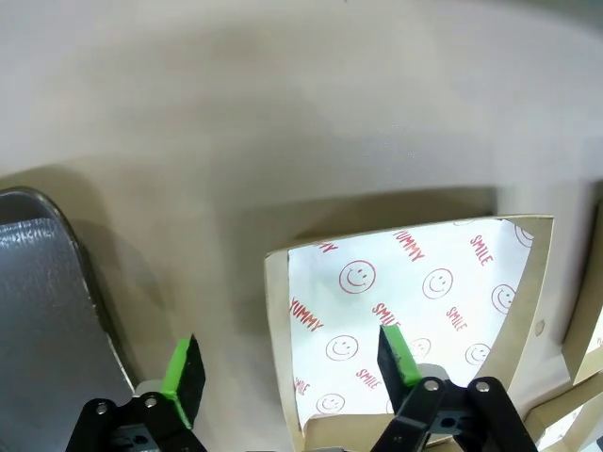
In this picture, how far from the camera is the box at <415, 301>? around 0.175 metres
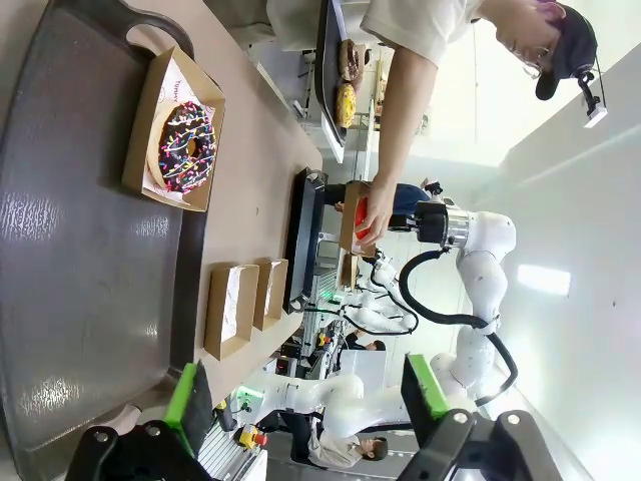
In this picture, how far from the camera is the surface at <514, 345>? around 3.355 metres
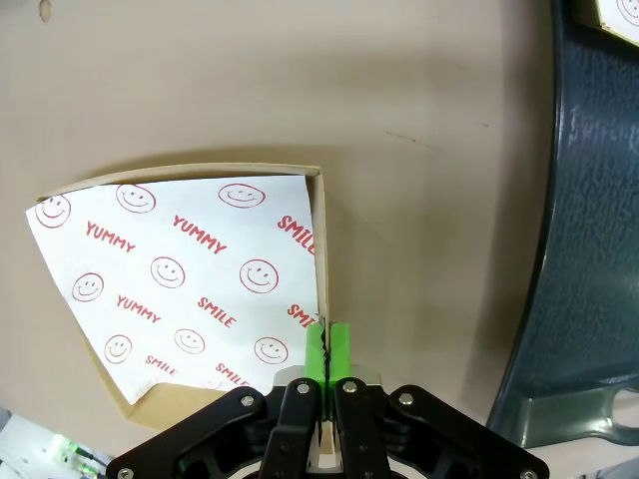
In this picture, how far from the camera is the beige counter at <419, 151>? around 0.131 metres
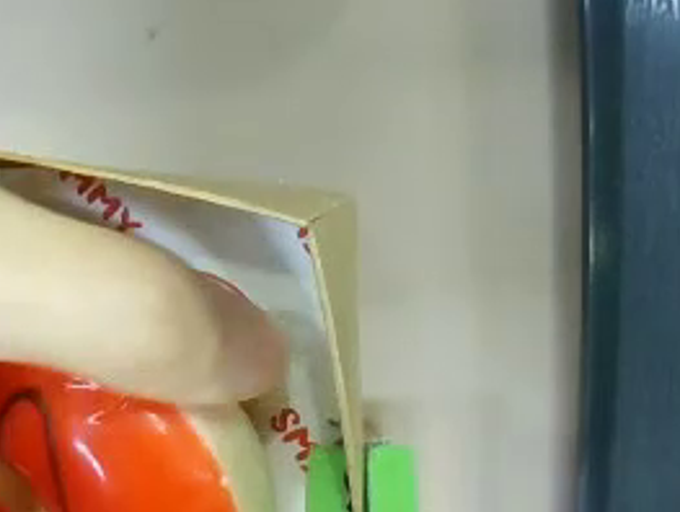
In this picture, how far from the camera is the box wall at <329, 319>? around 0.140 metres
